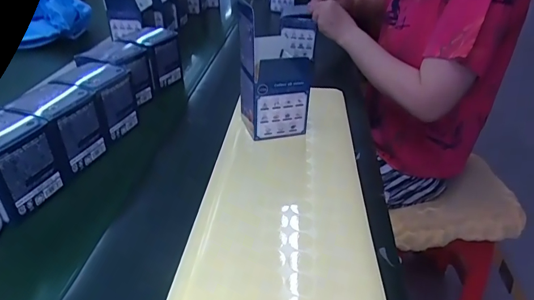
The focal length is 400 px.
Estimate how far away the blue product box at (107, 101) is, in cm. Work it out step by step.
Edges: (72, 69), (134, 127)
Real size: about 12.3 cm
Size in pixels = sqrt((134 - 72)^2 + (127 - 69)^2) = 85 px
Distance from the camera = focal length * real size / size in pixels = 400 * 12.3 / 85 = 57.9 cm
